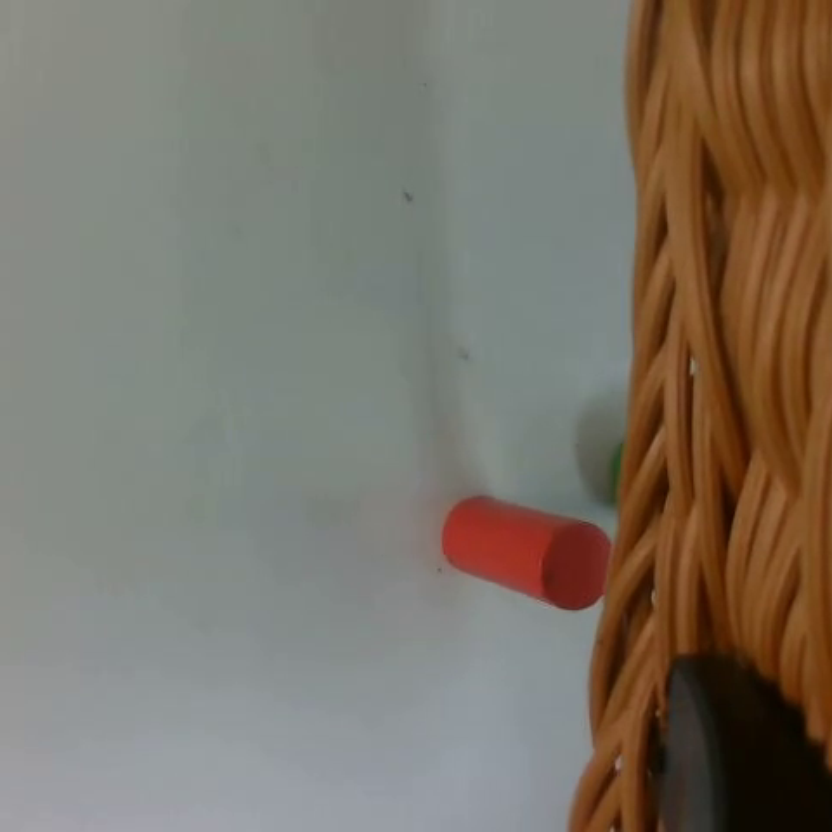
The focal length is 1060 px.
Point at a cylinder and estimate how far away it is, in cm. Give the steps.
Location: (526, 552)
Opposite edges: (514, 590), (535, 510)
Span in pixels = √((535 - 514)² + (590 - 510)²) = 83 px
Real span ≈ 2.8 cm
Depth = focal length · real span / span in pixels = 1060 · 2.8 / 83 = 35.8 cm
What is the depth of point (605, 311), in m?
0.421
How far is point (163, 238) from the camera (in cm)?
34.0
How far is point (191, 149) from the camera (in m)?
0.342
